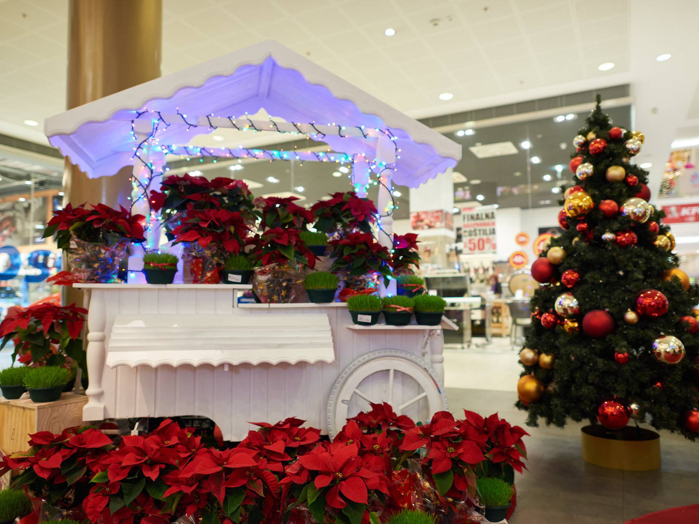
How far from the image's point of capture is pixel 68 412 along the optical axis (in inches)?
92.1

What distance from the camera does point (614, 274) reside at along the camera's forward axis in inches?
109

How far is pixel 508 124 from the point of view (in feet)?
25.3

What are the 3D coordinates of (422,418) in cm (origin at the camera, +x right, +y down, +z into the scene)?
(33, 70, 224)

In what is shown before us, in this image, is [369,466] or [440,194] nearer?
[369,466]

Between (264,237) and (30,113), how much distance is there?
788cm

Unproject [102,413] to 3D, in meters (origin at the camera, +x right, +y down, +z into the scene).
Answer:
(-1.03, 0.63, 2.08)

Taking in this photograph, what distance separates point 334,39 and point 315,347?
4.74 metres

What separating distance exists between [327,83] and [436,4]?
3580 millimetres

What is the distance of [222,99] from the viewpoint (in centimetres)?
249

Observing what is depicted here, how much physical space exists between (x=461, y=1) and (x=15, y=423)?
16.5 ft

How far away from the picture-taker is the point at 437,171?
2.76 meters

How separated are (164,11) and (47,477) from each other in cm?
492

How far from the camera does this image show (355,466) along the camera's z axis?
57.1 inches

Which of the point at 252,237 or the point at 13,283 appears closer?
the point at 252,237

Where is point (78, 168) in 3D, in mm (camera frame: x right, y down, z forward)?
(-1873, -645, 3459)

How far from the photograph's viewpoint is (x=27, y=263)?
963 cm

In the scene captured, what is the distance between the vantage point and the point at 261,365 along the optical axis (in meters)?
2.17

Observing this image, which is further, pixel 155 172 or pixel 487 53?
pixel 487 53

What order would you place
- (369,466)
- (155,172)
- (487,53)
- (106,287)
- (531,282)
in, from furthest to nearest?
(531,282), (487,53), (155,172), (106,287), (369,466)

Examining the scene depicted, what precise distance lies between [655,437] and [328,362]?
202 cm

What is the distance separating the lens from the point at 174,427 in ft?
5.65

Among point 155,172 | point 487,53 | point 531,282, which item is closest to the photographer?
point 155,172
